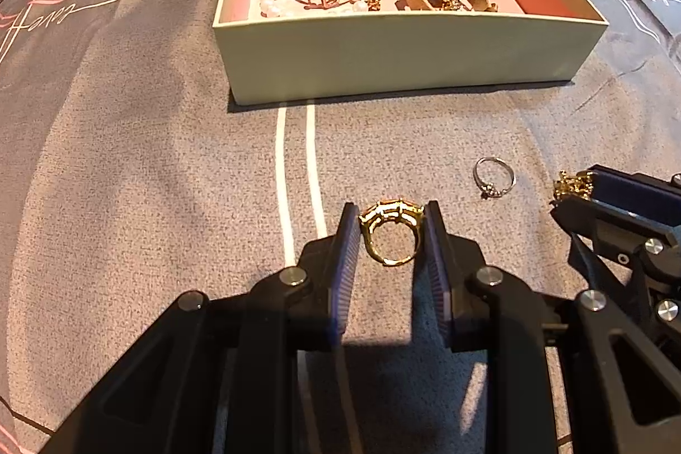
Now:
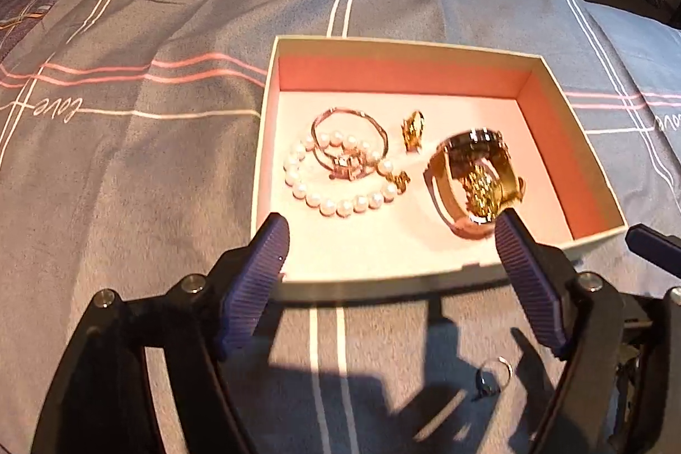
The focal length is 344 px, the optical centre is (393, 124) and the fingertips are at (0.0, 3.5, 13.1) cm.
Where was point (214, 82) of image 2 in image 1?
out of view
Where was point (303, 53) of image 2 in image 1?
out of view
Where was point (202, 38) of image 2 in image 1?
out of view
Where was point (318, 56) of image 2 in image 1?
out of view
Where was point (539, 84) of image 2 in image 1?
out of view
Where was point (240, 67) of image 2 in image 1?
out of view
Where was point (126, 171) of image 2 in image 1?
[113, 34]
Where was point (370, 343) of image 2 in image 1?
[343, 136]
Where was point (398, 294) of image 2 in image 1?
[375, 89]
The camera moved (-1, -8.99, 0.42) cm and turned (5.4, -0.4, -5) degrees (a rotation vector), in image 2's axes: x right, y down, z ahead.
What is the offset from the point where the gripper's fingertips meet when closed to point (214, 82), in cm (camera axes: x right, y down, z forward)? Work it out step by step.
In image 1: out of view, so can't triangulate
Depth by eye ≈ 21.5 cm
Right of the camera ≈ -12.5 cm
Down from the camera ≈ -2.9 cm
Offset = (right, down, depth) - fingertips = (-12.5, -2.9, 21.5) - (0.0, 3.5, 13.1) = (-12.5, -6.4, 8.4) cm
Between the fingers? no
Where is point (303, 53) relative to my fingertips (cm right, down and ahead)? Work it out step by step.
In image 1: out of view, so can't triangulate
Depth by eye ≈ 21.4 cm
Right of the camera ≈ -5.8 cm
Down from the camera ≈ -4.6 cm
Offset = (right, down, depth) - fingertips = (-5.8, -4.6, 21.4) - (0.0, 3.5, 13.1) = (-5.8, -8.1, 8.3) cm
Between the fingers? no
